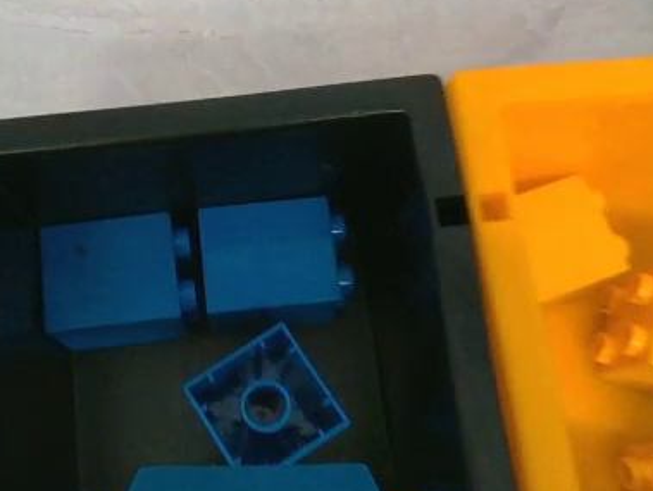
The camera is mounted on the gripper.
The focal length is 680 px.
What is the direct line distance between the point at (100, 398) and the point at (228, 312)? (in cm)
about 5.6 cm
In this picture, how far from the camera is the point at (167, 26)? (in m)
about 0.252 m
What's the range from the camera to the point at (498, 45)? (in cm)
about 26.3 cm
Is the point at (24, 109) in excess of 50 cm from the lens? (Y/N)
N
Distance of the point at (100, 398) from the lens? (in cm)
about 20.7 cm
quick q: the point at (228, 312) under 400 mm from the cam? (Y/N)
Y
